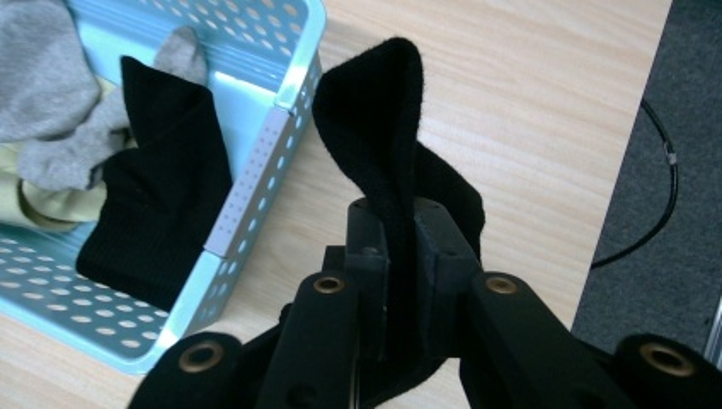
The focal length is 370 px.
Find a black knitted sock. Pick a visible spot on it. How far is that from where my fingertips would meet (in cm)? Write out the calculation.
Where the fingertips would meet: at (389, 225), depth ~ 11.2 cm
Black knitted sock: at (166, 178), depth ~ 23.6 cm
Ahead = object depth - fingertip depth = 23.6 - 11.2 = 12.4 cm
Right of the fingertips ~ -13.3 cm
Down from the fingertips ~ -2.3 cm
Straight-line distance = sqrt(ahead**2 + right**2 + down**2) = sqrt(12.4**2 + (-13.3)**2 + (-2.3)**2) = 18.3 cm
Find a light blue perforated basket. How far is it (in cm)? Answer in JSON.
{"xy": [259, 34], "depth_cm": 24.9}
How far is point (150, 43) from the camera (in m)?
0.286
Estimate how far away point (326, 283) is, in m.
0.074
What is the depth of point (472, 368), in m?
0.072
